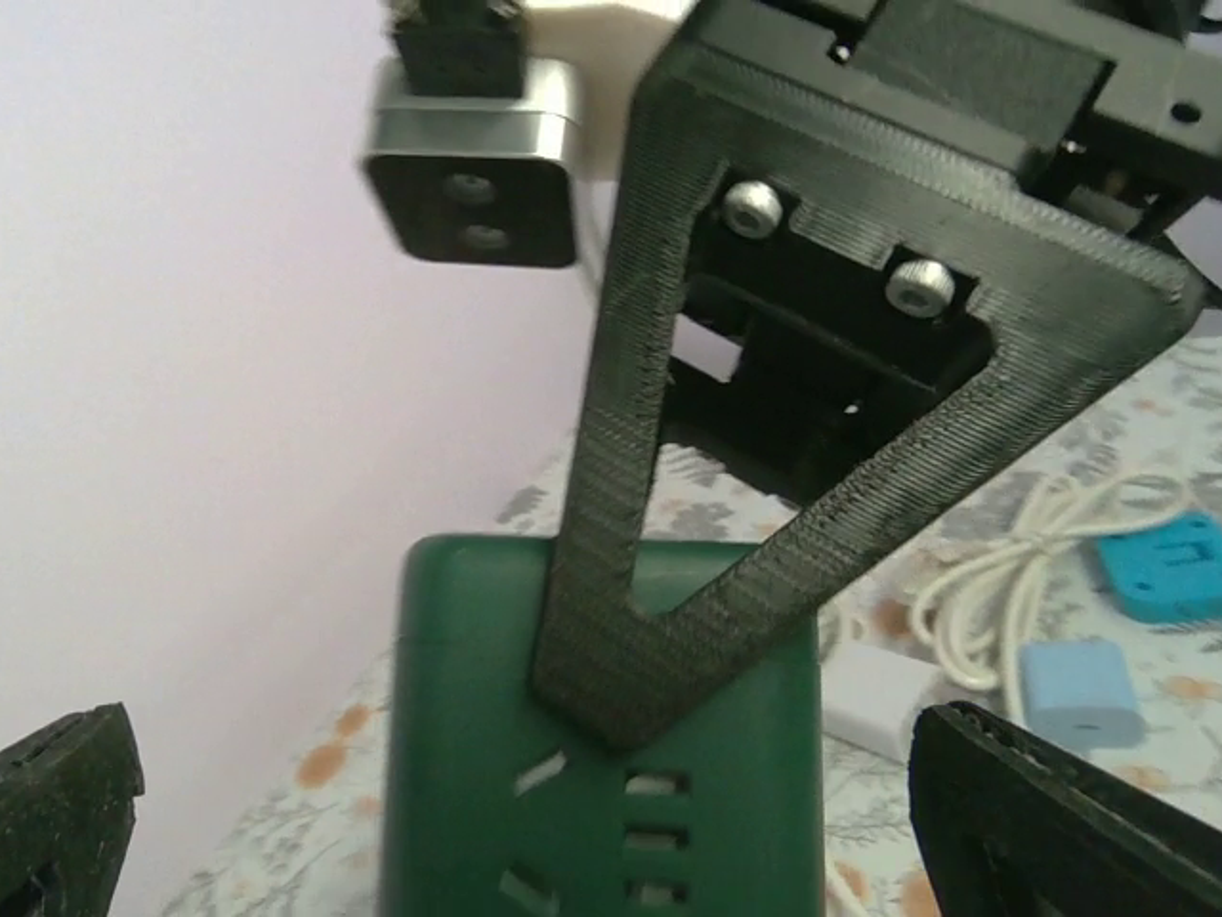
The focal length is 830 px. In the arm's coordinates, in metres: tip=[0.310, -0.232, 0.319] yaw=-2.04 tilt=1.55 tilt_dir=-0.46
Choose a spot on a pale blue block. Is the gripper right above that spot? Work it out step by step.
Pale blue block: pixel (1079, 696)
Where the gripper would land: (551, 810)
Offset right in the picture: about 0.154 m
Offset up in the picture: about 0.218 m
Picture right, in the arm's axes = (cos(yaw), sin(yaw)) = (cos(-2.04), sin(-2.04)) = (-0.452, -0.892)
Picture up, in the arm's axes = (-sin(yaw), cos(yaw)) = (0.892, -0.452)
Move = offset right * picture right + offset up * picture up = 0.154 * (-0.452, -0.892) + 0.218 * (0.892, -0.452) = (0.125, -0.236) m
Target = tip + move = (0.310, -0.232) + (0.125, -0.236) = (0.435, -0.468) m
Distance to move = sqrt(0.125^2 + (-0.236)^2) = 0.267 m
Lined up (within 0.02 m)? 0.267 >= 0.02, so no
